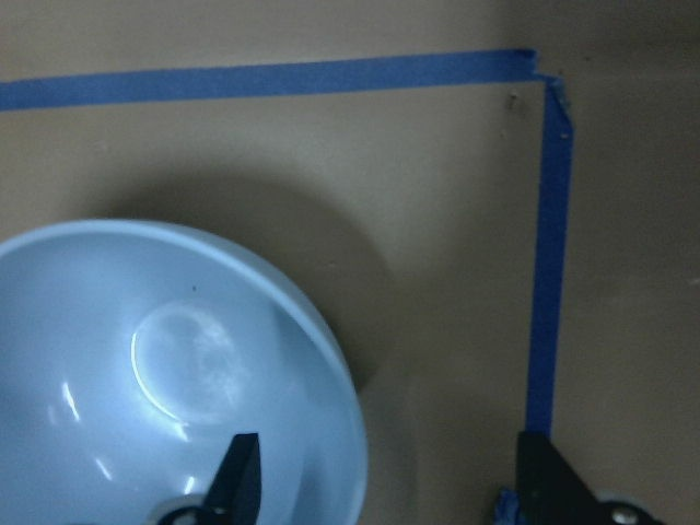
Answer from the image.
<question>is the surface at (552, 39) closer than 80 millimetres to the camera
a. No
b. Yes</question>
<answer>a. No</answer>
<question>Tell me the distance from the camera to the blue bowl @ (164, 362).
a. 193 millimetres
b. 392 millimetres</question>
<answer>a. 193 millimetres</answer>
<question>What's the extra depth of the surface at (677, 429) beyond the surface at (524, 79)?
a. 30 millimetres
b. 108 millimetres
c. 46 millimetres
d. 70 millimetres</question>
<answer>a. 30 millimetres</answer>
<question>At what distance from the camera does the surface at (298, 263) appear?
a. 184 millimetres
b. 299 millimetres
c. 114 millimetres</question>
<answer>a. 184 millimetres</answer>
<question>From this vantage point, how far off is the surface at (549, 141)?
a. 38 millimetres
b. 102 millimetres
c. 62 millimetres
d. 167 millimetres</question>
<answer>d. 167 millimetres</answer>
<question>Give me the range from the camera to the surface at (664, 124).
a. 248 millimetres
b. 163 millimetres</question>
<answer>b. 163 millimetres</answer>
